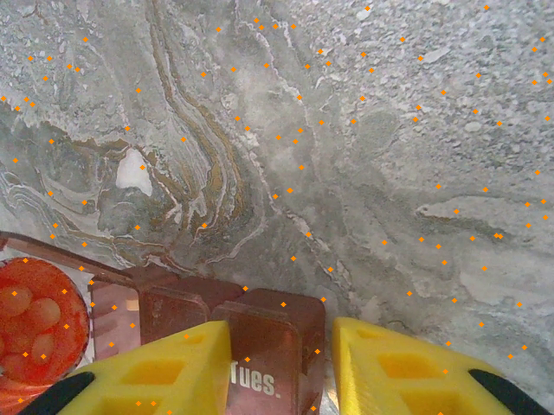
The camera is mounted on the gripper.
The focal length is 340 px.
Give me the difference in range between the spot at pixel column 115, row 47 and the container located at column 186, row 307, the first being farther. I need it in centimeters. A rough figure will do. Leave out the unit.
3
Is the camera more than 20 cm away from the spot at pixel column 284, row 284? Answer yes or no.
No.
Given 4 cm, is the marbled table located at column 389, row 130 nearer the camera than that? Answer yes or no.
No.
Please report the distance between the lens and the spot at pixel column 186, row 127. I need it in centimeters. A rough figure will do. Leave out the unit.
12
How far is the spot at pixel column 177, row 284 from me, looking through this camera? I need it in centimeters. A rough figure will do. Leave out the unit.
11
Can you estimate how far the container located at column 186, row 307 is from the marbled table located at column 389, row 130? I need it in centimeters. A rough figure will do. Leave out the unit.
8
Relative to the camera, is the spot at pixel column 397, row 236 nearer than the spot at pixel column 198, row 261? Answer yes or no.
Yes.
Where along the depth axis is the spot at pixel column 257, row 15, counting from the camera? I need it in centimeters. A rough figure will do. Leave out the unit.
11
